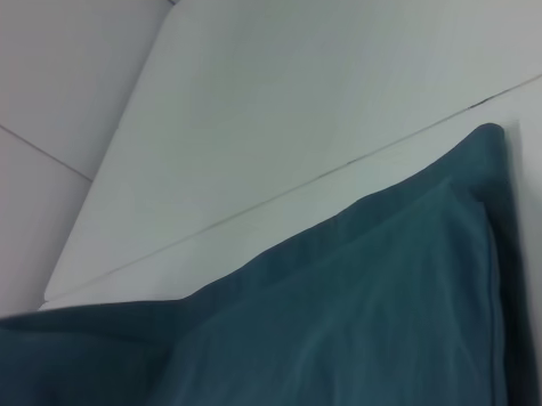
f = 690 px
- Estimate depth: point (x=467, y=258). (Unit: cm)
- Approx. 37.4 cm
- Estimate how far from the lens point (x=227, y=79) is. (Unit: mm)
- Approx. 822 mm
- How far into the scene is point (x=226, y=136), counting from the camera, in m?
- Approx. 0.734 m
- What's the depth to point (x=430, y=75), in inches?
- Approx. 19.5 in
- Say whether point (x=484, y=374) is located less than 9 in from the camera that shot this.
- Nope
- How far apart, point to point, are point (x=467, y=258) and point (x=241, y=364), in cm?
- Approx. 17.3 cm
